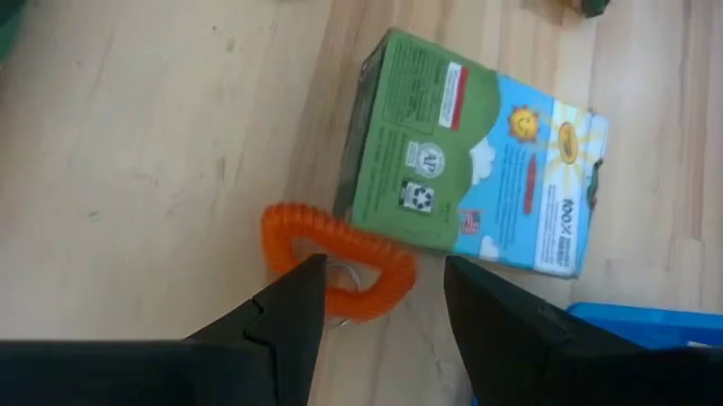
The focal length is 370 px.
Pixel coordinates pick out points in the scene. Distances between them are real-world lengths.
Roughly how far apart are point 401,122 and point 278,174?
0.050 m

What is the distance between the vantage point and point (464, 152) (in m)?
0.133

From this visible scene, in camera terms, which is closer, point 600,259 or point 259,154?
point 259,154

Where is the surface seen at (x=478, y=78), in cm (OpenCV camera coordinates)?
(4.4, -4.7, 13.8)

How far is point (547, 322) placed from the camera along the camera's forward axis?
0.066m

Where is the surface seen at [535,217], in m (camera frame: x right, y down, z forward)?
(0.067, 0.006, 0.141)

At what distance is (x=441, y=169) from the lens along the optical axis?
130 mm

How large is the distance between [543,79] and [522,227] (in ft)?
0.291

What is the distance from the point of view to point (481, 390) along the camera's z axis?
82mm

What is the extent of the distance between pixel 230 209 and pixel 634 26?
0.778 feet

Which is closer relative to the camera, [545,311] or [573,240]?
[545,311]

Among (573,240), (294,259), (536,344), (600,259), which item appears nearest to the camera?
(536,344)

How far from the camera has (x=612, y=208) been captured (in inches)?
7.54

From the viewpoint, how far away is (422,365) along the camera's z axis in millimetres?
152

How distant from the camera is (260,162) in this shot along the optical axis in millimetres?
137

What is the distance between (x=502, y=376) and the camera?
73 millimetres

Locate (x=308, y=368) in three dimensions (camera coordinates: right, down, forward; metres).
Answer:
(-0.012, 0.038, 0.083)

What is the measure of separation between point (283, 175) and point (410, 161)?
48 mm

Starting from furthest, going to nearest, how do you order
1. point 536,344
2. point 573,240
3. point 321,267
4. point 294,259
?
point 573,240
point 294,259
point 321,267
point 536,344

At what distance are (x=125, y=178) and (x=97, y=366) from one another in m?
0.108

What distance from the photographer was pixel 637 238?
19.6cm

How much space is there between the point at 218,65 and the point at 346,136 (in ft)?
0.177

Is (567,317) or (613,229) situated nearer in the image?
(567,317)
